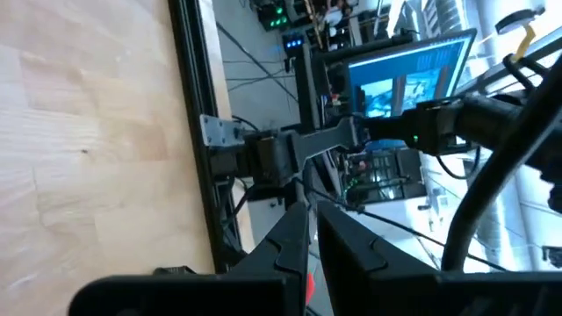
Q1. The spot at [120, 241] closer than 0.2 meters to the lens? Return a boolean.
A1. false

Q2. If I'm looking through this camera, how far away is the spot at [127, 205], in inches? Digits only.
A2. 11.8

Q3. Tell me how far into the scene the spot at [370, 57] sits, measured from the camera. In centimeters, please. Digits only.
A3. 97.9

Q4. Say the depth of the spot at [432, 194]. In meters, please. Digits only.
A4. 4.437

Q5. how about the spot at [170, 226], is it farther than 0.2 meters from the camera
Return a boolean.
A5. true

